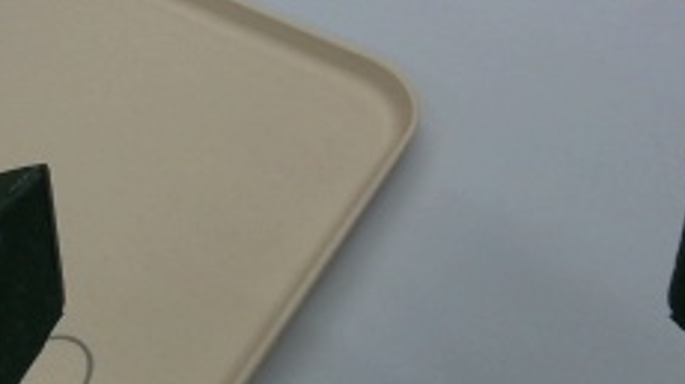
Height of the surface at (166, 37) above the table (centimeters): 0.0
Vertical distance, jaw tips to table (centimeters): 10.1
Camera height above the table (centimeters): 18.7
